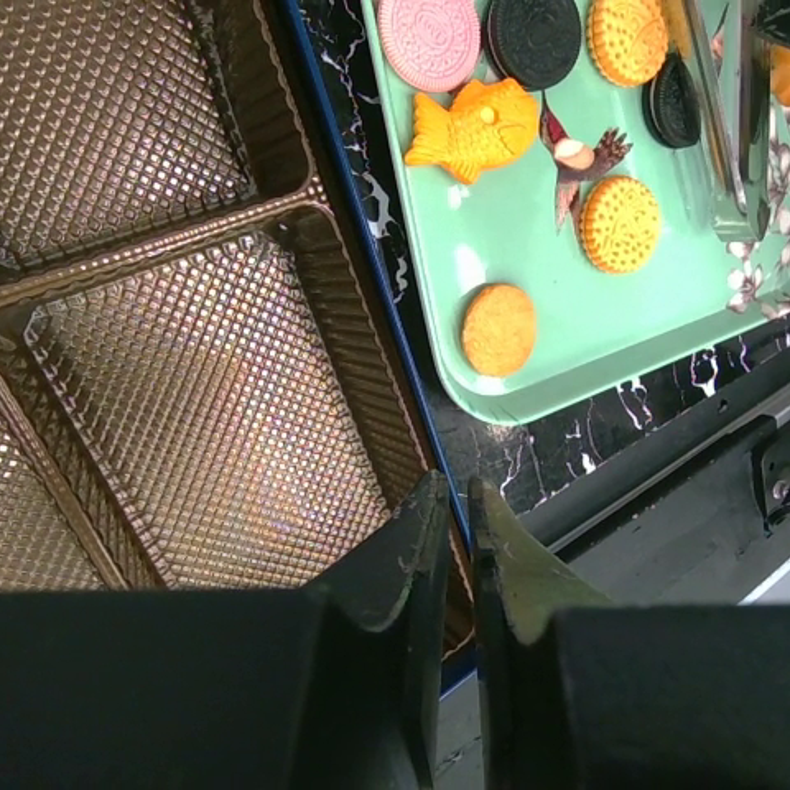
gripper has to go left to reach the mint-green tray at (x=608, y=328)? No
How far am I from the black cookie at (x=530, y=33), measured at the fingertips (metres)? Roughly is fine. ~0.21m
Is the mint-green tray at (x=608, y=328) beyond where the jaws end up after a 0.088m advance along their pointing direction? Yes
